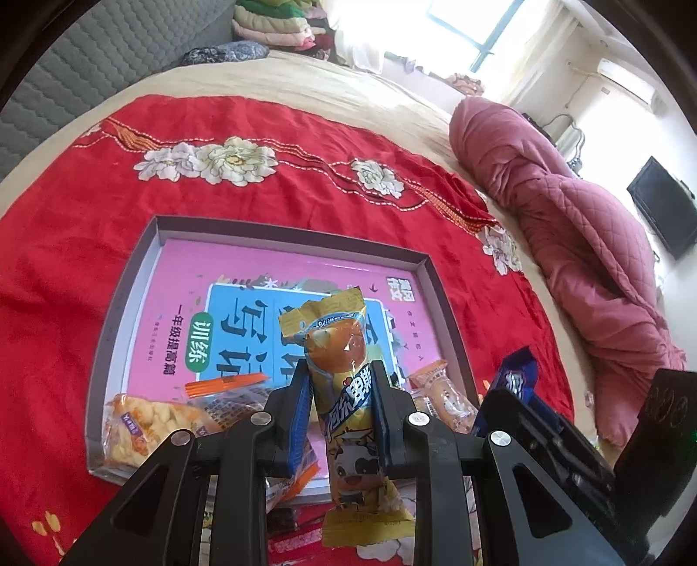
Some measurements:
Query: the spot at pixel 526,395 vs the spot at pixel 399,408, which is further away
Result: the spot at pixel 526,395
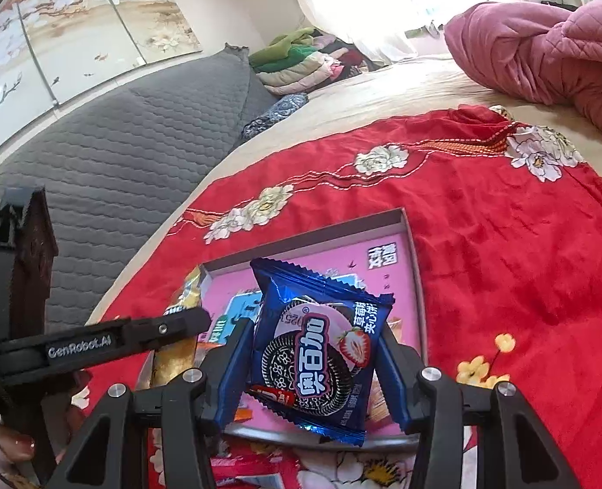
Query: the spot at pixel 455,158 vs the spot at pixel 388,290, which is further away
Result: the spot at pixel 455,158
